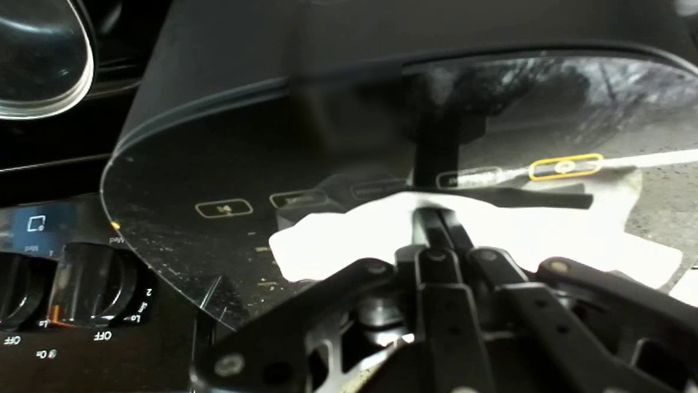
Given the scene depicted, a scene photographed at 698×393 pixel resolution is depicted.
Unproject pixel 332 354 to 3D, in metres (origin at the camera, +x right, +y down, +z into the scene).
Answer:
(-0.004, 0.038, 0.104)

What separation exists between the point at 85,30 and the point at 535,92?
0.920 ft

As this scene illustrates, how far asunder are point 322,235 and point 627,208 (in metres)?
0.12

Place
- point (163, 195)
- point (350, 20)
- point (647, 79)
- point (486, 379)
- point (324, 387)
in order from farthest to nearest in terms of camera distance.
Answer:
point (163, 195), point (350, 20), point (647, 79), point (324, 387), point (486, 379)

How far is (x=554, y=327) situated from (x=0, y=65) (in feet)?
1.38

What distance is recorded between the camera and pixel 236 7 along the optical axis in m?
0.18

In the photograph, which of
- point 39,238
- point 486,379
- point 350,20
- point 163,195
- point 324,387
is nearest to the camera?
point 486,379

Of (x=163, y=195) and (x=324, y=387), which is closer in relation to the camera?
(x=324, y=387)

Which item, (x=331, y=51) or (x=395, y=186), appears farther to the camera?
(x=395, y=186)

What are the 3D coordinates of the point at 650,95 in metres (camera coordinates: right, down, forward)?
(0.090, -0.030, 0.128)

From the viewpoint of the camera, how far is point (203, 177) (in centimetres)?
16.6

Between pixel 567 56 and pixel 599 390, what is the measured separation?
89 millimetres

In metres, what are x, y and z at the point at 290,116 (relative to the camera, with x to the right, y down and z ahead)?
(-0.019, -0.026, 0.141)

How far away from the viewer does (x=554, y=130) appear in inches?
5.52

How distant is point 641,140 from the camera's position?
14.2 centimetres

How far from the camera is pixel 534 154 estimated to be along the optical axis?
0.15 m

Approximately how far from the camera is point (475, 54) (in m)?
0.12

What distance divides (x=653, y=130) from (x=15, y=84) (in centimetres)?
41.6

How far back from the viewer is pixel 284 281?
0.23 meters

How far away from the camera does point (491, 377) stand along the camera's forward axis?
7.3 centimetres

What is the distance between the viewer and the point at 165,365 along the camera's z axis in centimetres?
27.7

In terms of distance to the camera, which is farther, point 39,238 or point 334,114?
point 39,238

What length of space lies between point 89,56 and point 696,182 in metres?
0.35
